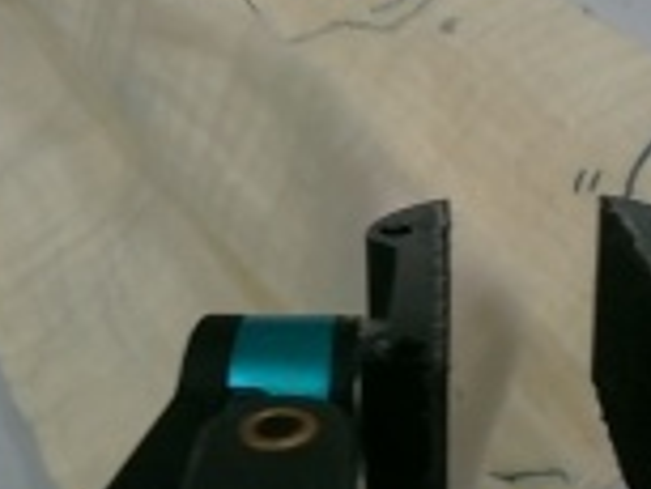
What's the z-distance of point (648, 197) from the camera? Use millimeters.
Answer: 156 mm from the camera.
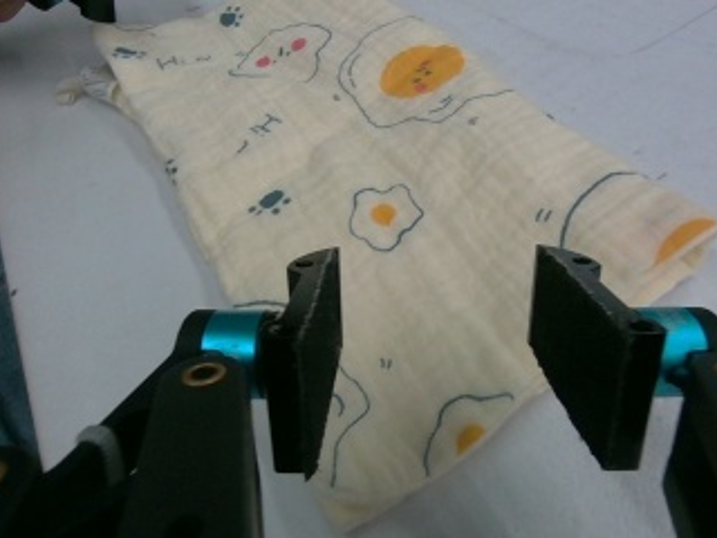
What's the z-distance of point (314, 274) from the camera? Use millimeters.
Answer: 93 mm from the camera.
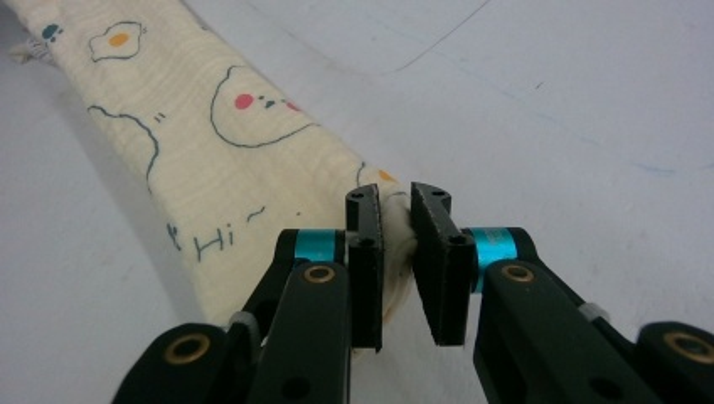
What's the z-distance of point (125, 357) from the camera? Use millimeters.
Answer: 141 mm from the camera.
